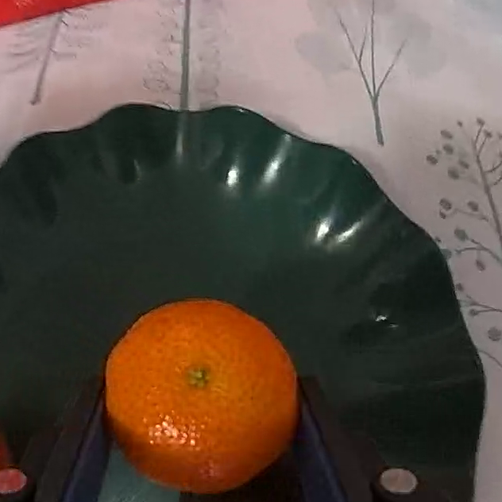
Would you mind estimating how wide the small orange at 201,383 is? 1.7 inches
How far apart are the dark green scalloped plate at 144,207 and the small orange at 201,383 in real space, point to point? 4.3 inches
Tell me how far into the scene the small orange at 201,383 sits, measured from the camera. 3.8 inches
